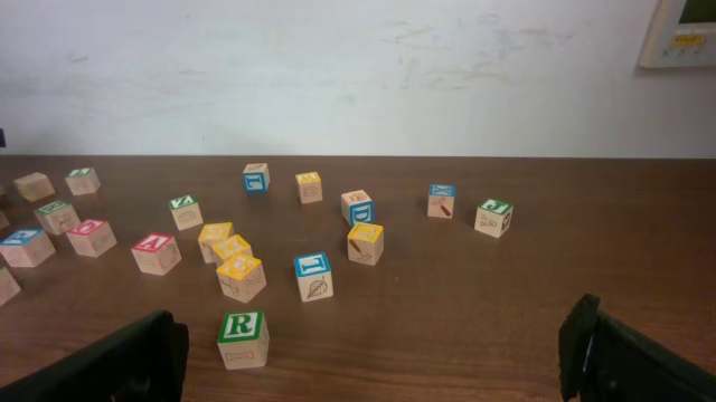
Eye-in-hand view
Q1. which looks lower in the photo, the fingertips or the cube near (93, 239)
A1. In the photo, the fingertips appear lower than the cube near (93, 239).

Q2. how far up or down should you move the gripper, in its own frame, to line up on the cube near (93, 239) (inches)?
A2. Shift 5.4 in down.

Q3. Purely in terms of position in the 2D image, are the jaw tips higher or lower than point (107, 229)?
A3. The jaw tips are lower in the 2D image.

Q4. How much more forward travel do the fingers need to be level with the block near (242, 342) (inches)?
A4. Approx. 5.0 in.

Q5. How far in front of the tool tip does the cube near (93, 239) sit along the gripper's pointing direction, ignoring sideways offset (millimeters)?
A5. I'd say 275 mm.

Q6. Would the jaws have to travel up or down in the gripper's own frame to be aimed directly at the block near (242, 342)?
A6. Shift down.

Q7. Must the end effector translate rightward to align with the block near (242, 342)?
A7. No

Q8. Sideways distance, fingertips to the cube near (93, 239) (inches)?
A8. My estimate is 11.6 in left.

